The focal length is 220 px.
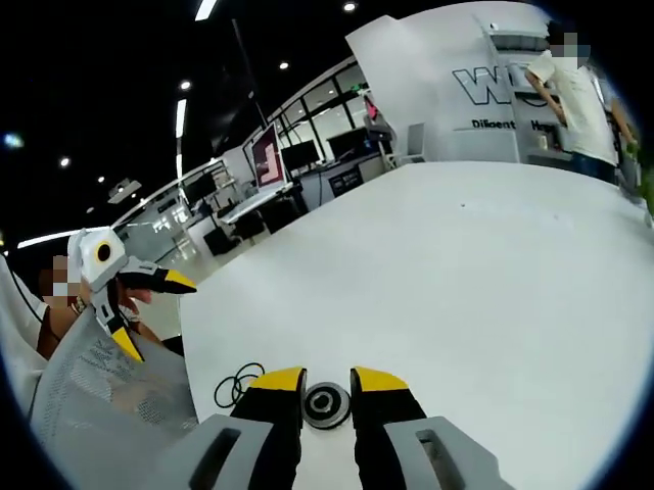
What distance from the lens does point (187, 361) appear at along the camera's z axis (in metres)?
0.26

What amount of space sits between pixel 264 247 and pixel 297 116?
4254 mm

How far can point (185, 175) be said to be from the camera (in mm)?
4217

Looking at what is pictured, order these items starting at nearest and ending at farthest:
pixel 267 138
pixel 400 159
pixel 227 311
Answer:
pixel 227 311, pixel 267 138, pixel 400 159

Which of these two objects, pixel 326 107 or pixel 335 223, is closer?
pixel 335 223

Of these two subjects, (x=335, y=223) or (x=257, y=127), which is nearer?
(x=335, y=223)

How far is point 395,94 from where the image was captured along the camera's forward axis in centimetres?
171.1

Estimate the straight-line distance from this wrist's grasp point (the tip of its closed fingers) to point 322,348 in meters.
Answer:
0.10

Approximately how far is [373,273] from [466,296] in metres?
0.14

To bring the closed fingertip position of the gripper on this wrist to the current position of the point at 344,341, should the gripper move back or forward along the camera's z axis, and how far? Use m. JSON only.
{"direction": "forward", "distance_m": 0.095}

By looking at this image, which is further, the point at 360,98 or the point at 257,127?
the point at 257,127

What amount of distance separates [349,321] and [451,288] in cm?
12.8

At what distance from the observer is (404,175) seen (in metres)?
0.81

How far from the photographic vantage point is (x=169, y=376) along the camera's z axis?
8.84 inches

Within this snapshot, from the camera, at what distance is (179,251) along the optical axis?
4032mm

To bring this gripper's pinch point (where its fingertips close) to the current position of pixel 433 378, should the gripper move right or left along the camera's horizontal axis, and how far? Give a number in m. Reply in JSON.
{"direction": "right", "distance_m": 0.084}

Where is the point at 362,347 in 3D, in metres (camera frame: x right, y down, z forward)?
(0.034, 0.086, 0.206)

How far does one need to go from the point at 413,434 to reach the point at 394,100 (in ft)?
8.53

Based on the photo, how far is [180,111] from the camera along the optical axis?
6.067 feet

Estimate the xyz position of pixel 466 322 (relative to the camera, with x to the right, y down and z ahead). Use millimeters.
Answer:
(138, 59, 179)

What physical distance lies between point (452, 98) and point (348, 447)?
2495mm

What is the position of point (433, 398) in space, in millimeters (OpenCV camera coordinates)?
(83, 107, 132)

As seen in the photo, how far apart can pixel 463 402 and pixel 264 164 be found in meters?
0.92

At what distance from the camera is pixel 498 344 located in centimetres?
14.2

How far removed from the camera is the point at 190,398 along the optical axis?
214 mm

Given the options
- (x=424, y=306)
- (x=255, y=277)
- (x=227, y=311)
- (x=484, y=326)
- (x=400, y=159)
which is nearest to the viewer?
(x=484, y=326)

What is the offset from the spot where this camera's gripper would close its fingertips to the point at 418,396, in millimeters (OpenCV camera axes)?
(69, 46, 15)
